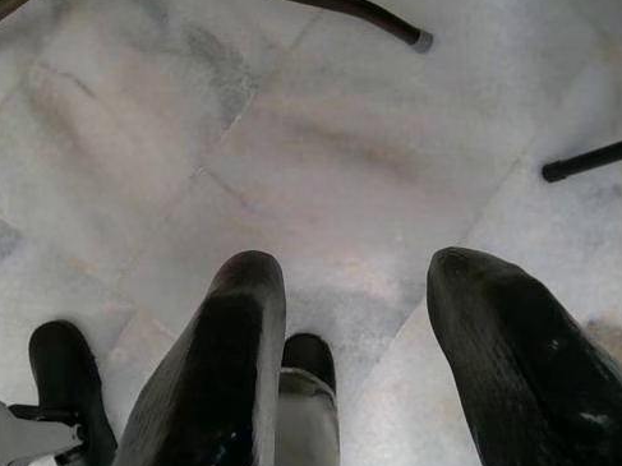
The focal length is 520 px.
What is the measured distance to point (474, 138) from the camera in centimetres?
67.2

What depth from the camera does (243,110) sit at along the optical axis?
68.3 centimetres

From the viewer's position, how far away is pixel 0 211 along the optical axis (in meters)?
0.672

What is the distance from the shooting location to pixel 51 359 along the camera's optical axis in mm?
613

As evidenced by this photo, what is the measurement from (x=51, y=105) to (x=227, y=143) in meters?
0.249

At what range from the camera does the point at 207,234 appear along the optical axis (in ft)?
2.166

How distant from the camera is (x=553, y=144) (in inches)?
26.42

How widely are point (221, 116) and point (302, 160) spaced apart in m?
0.123

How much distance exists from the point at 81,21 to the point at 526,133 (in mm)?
622

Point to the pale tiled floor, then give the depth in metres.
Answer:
(276,148), 0.674 metres

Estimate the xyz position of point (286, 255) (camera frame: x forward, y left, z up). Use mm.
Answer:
(654, 31, -29)

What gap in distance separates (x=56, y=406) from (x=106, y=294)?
5.58 inches

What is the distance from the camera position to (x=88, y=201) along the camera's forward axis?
0.671m

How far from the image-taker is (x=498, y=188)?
0.663 m

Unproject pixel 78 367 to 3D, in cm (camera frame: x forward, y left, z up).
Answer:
(61.6, 28.0, -16.2)
